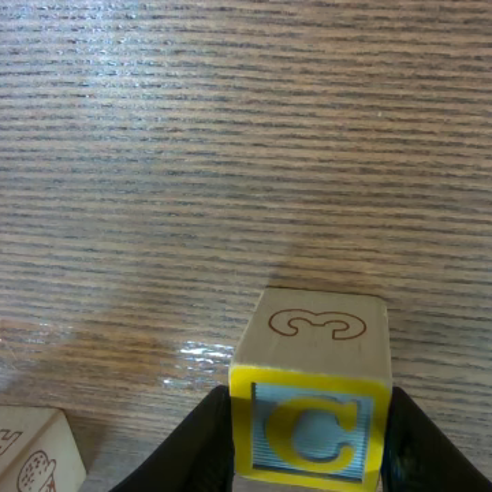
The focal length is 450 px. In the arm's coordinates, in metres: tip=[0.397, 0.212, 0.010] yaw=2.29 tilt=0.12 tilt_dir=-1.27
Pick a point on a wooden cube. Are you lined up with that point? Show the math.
Wooden cube: pixel (310, 364)
Going straight down, the gripper lands at: (307, 407)
Error right in the image ≈ 0.001 m
Error up in the image ≈ 0.018 m
Image right, in the arm's axes = (cos(yaw), sin(yaw)) = (cos(2.29), sin(2.29)) = (-0.659, 0.752)
Image up, in the arm's axes = (-sin(yaw), cos(yaw)) = (-0.752, -0.659)
Move = error right × image right + error up × image up = 0.001 × (-0.659, 0.752) + 0.018 × (-0.752, -0.659) = (-0.014, -0.011) m
New position = tip + move = (0.397, 0.212) + (-0.014, -0.011) = (0.383, 0.201) m
Distance to move = √((-0.014)² + (-0.011)²) = 0.018 m
Lined up (within 0.02 m)? 0.018 < 0.02, so yes
